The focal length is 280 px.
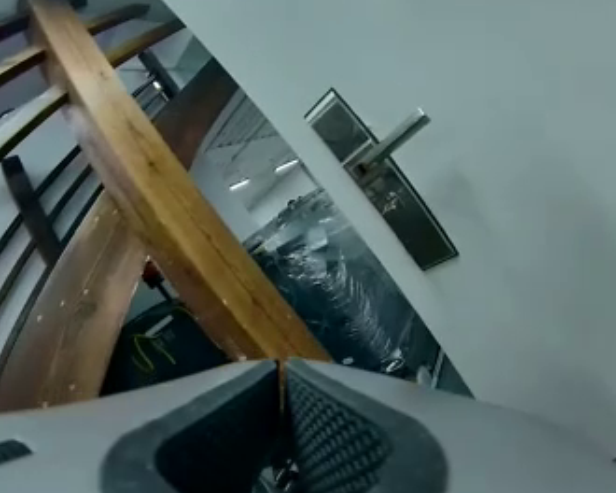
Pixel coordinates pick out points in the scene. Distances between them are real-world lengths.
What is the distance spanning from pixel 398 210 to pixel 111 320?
0.64 m

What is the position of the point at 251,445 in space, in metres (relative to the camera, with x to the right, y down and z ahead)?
(-0.019, 0.071, 0.088)

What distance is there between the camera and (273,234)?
118.5 centimetres

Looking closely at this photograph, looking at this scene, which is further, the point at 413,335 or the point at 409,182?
the point at 413,335

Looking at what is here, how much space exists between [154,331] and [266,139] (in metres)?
3.24

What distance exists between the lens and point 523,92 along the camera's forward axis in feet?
0.97

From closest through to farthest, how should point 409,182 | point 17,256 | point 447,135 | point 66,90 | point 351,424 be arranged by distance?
point 351,424, point 447,135, point 409,182, point 66,90, point 17,256

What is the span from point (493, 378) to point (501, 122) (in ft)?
1.61

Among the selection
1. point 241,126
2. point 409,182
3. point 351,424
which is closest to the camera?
point 351,424

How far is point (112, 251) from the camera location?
614 millimetres

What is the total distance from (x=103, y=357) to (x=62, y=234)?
5.412ft

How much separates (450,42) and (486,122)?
118mm

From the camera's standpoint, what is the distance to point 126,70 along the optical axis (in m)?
2.56

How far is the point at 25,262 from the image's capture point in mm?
1316

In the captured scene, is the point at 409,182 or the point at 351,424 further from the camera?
the point at 409,182

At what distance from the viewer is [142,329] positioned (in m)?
0.97

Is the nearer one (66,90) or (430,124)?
(430,124)

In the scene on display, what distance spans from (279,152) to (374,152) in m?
3.52

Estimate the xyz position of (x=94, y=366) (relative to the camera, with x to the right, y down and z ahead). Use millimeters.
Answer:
(-443, 264, 478)

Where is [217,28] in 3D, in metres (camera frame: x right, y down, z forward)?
(-0.162, -0.406, 0.424)

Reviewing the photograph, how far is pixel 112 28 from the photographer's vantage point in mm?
944

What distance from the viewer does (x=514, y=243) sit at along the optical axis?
392 mm

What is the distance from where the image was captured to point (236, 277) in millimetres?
663
